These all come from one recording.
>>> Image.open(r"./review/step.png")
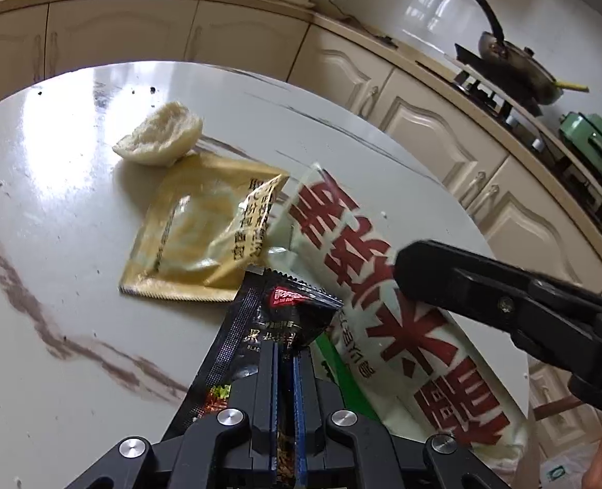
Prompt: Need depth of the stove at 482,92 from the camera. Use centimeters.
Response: Approximately 88.2 cm.

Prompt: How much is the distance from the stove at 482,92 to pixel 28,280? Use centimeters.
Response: About 117.3 cm.

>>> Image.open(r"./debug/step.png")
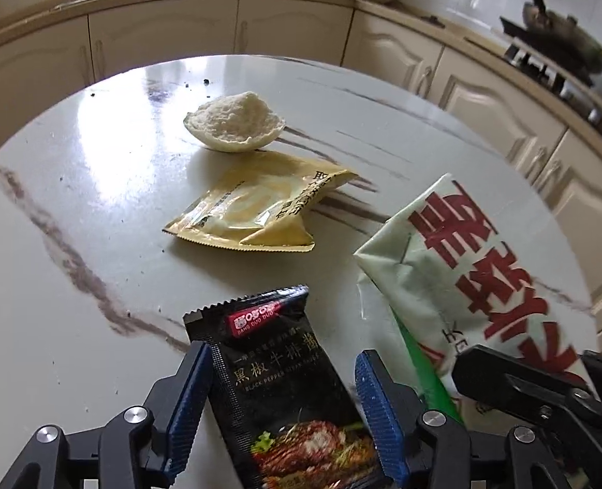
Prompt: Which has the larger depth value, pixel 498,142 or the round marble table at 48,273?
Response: Pixel 498,142, it's more distant.

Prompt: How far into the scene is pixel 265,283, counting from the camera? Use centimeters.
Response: Its depth is about 21.6 cm.

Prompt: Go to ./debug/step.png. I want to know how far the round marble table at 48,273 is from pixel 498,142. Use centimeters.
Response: 98.3 cm

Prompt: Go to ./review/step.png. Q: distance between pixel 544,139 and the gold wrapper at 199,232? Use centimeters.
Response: Best guess: 92.0 cm.

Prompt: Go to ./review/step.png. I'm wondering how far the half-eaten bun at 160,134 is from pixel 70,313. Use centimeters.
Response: The distance is about 16.2 cm.

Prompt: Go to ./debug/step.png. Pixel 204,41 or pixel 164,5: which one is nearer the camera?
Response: I'd say pixel 164,5.

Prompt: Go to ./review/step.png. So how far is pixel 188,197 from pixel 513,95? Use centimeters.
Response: About 95.4 cm apart.

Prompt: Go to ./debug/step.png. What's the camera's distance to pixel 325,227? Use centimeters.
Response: Roughly 26.0 cm from the viewpoint.

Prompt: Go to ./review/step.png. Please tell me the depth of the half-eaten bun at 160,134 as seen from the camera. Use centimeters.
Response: Approximately 25.2 cm.

